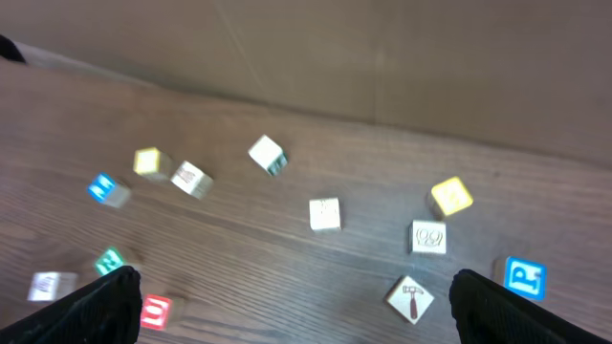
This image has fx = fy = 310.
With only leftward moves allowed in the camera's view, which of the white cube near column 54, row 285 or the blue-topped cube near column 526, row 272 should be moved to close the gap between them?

The blue-topped cube

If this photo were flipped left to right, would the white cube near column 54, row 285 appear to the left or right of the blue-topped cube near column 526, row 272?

Right

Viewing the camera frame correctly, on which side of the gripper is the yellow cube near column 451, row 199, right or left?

Right

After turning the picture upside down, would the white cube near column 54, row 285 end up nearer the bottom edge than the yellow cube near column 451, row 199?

No

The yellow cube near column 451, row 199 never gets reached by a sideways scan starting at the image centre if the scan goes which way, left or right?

Left

